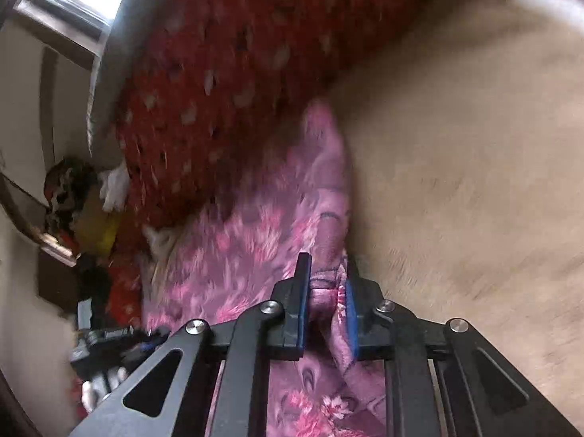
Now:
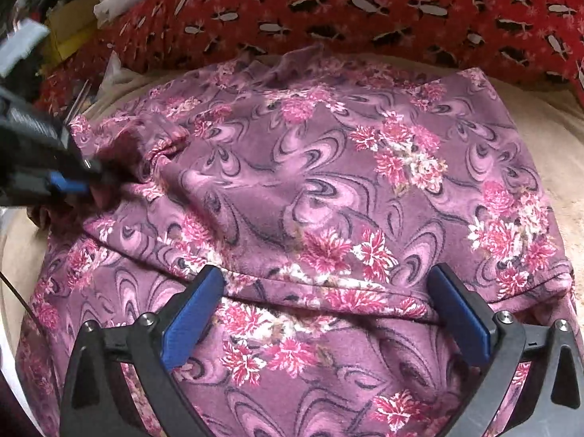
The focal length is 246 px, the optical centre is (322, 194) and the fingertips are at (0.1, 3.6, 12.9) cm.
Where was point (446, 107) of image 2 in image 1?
[294, 173]
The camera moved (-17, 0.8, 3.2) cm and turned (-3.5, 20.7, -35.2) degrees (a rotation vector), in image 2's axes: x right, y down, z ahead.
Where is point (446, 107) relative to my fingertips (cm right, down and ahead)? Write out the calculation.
In image 1: (294, 173)
Lens distortion: too large to triangulate
Depth ≈ 15.6 cm
Right of the camera ≈ 9.1 cm
Down from the camera ≈ -6.4 cm
Offset = (right, down, depth) − fingertips = (9.1, -6.4, 15.6) − (0.1, 3.6, 12.9) = (9.0, -10.0, 2.7) cm
Would the fingertips close on that exact spot? no
